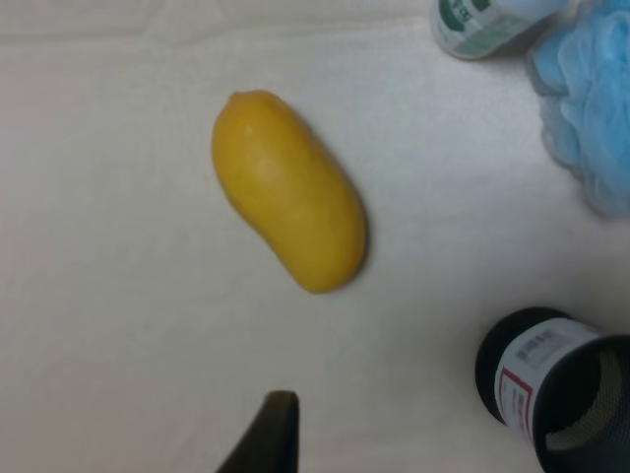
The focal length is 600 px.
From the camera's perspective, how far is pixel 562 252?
392mm

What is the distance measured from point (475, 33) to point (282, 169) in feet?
0.423

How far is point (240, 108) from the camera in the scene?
326 mm

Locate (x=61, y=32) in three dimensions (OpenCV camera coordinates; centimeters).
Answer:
(-15.1, -12.2, 35.2)

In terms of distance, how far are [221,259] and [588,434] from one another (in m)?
0.249

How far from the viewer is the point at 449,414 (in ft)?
1.292

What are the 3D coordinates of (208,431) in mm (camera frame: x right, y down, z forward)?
(-71, 120, 380)

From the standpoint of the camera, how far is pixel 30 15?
0.350m

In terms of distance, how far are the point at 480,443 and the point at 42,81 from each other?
1.164 ft

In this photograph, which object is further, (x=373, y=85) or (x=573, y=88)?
(x=373, y=85)

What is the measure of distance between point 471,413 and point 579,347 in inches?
4.48

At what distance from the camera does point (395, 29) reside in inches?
14.65

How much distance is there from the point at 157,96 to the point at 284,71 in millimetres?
78

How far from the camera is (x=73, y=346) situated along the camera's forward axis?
36.8 cm

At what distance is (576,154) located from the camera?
0.350 meters

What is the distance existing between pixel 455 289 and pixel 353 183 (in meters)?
0.095

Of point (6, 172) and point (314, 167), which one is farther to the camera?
point (6, 172)

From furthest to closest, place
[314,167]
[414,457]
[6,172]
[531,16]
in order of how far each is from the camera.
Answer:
[414,457]
[6,172]
[314,167]
[531,16]

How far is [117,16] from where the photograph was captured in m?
0.355

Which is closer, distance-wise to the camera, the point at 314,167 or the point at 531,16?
the point at 531,16

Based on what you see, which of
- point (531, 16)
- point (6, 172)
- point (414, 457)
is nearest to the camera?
point (531, 16)

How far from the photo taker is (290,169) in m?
0.319

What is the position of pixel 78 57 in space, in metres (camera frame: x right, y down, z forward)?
(-0.142, -0.108, 0.355)
